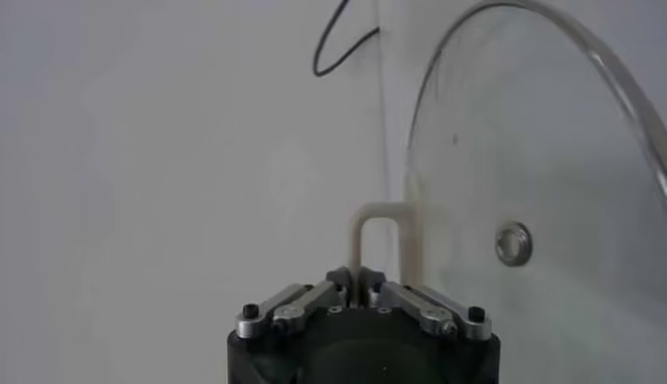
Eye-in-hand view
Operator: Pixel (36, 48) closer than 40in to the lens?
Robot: Yep.
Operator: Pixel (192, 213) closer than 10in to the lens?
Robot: Nope.
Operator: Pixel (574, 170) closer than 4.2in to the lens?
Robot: Nope.
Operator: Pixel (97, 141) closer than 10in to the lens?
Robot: Nope.
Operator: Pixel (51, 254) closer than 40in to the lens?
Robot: Yep.
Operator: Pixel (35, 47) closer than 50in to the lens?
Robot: Yep.
